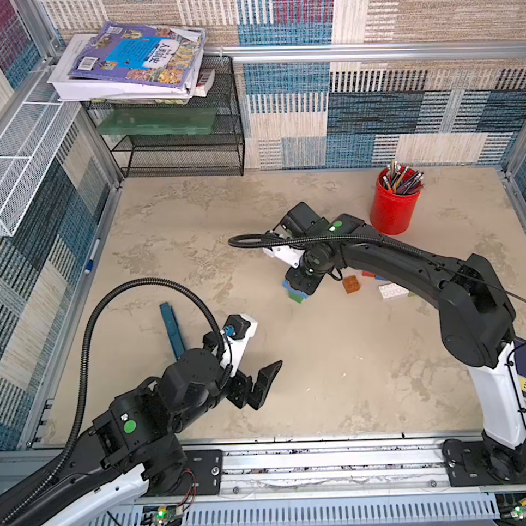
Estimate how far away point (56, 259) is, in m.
0.97
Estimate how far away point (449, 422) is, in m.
0.81
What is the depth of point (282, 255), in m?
0.83
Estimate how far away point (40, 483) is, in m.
0.49
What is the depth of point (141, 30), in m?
0.89
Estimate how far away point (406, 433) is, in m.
0.81
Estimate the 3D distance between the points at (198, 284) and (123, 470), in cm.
49.4
